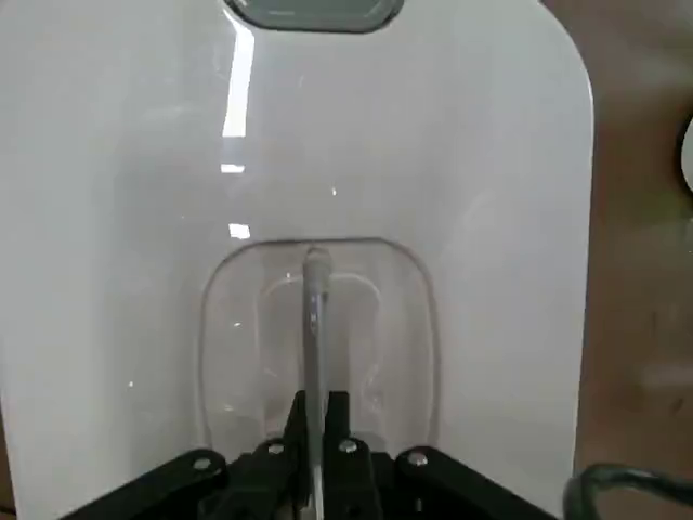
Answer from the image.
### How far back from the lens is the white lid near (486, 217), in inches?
6.5 inches

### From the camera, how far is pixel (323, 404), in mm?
140 millimetres

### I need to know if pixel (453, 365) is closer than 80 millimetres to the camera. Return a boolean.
False

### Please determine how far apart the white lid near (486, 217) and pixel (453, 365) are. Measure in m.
0.062 metres

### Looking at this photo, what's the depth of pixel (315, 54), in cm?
14.7 centimetres

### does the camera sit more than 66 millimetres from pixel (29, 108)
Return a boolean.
True

